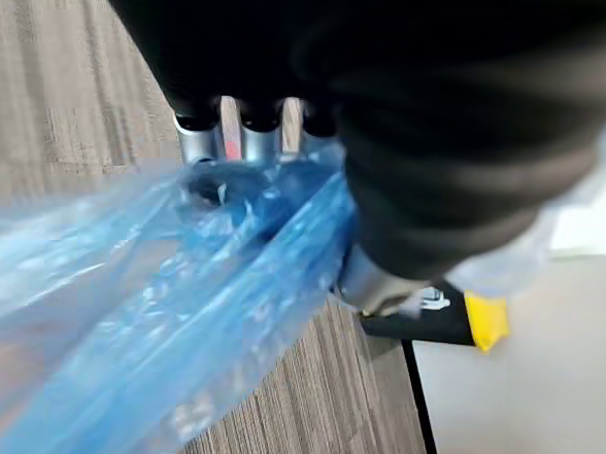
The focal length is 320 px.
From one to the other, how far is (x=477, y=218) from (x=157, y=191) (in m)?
0.126

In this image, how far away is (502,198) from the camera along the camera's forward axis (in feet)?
0.200

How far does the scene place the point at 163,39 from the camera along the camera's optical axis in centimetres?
8.1

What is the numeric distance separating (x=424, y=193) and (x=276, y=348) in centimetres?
8.7

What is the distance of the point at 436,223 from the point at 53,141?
2.260ft

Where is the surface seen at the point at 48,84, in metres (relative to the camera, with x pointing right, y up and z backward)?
(-0.435, 0.243, -0.582)

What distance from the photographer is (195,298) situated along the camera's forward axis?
0.360 ft

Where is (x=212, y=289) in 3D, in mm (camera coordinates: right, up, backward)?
(-30, -21, -109)

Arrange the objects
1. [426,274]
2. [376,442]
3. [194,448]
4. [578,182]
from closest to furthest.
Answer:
[578,182], [426,274], [194,448], [376,442]

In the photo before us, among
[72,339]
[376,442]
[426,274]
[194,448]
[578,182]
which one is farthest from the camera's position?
[376,442]

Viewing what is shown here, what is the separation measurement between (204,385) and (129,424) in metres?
0.024

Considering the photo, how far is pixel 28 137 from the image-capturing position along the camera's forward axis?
546mm

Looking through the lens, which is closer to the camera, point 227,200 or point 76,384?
point 76,384

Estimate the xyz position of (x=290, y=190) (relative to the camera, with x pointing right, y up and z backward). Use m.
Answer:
(-0.005, 0.015, -0.133)

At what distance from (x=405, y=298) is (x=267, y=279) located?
0.047 metres

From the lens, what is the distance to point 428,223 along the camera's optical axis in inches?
2.83

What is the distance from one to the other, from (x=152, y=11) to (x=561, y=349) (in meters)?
1.432

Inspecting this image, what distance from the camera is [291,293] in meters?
0.113

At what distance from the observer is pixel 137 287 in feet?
0.387

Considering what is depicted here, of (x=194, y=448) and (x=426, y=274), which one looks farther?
(x=194, y=448)

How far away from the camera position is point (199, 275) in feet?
0.370

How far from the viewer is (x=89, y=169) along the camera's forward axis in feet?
1.981

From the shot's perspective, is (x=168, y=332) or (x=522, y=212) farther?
(x=168, y=332)
